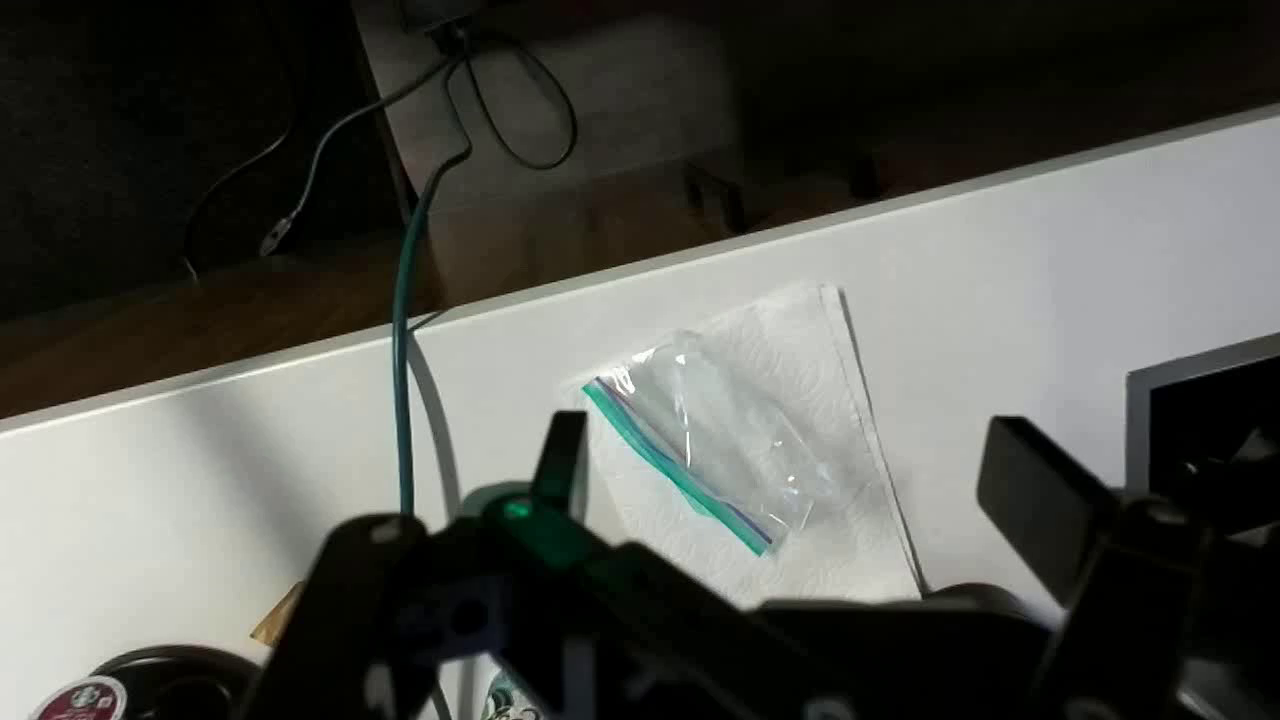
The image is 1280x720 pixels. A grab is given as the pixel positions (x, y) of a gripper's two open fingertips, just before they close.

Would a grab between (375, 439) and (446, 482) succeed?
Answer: Yes

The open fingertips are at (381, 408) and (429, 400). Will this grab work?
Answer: Yes

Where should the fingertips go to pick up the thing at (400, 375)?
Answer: [[383, 413], [429, 412]]

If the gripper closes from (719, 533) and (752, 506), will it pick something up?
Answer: No

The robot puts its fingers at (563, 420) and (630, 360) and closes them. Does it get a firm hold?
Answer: No

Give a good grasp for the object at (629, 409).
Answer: [[659, 485], [698, 452]]

